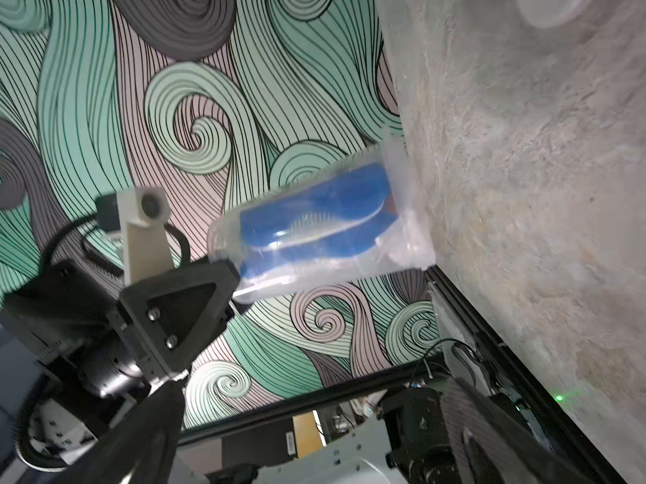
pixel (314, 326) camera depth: 63.7 centimetres
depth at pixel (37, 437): 23.7 centimetres
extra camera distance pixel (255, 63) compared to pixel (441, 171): 9.7 centimetres
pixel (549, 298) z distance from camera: 22.4 centimetres
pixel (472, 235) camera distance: 31.8 centimetres
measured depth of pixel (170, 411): 8.9 centimetres
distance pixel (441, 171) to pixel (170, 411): 34.9 centimetres
